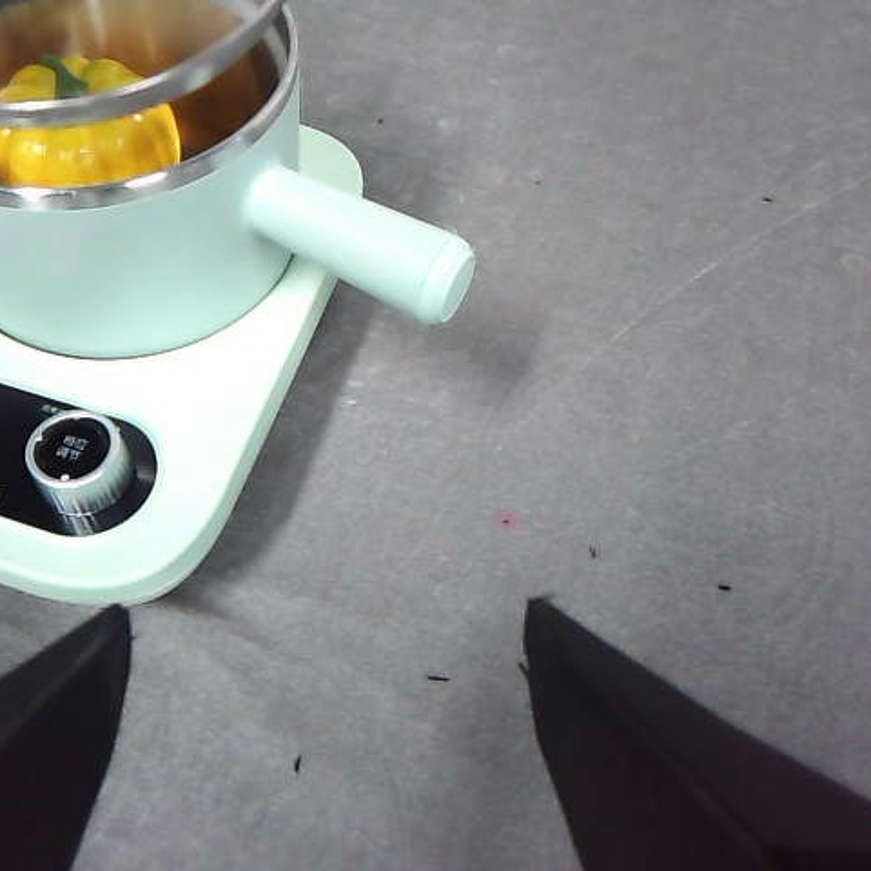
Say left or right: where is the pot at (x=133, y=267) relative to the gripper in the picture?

left

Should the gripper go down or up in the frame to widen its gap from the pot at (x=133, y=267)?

down

